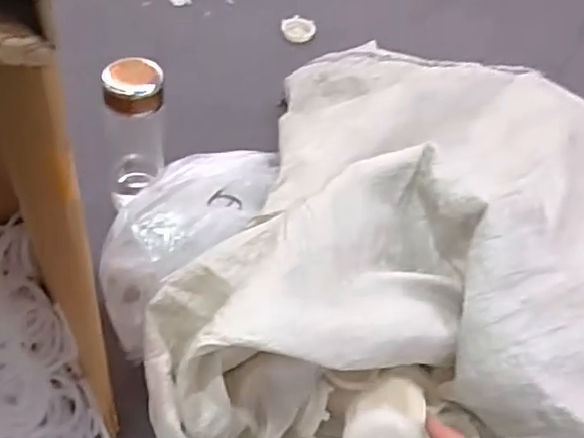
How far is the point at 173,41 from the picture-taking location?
106.6 cm

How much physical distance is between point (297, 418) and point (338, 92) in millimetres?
467

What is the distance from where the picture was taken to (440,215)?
0.58 metres

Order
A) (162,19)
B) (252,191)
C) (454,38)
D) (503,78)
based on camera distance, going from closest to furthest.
(252,191), (503,78), (162,19), (454,38)

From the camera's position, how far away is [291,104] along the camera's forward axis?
90.2 cm

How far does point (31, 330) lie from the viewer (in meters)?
0.54

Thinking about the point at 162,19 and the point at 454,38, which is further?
the point at 454,38

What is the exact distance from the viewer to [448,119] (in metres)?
0.81

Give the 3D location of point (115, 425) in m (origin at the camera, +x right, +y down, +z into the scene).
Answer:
(-0.166, 0.194, 0.562)

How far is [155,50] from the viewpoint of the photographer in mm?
1026

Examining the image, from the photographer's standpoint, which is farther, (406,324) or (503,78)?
(503,78)

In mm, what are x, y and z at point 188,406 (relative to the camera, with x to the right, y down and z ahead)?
(-86, 155, 502)

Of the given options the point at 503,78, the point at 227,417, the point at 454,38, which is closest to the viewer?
the point at 227,417

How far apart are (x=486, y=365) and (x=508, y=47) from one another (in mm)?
860

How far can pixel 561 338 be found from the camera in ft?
1.86

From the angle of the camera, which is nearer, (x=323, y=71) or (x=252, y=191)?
(x=252, y=191)

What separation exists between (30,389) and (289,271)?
26.3cm

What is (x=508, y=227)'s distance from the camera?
0.55 m

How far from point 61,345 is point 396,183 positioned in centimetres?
34.9

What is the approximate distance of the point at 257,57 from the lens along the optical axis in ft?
3.56

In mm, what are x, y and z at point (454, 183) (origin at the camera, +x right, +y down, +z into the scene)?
(135, -29, 570)

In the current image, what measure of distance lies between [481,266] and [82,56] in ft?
2.29

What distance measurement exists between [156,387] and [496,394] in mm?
288
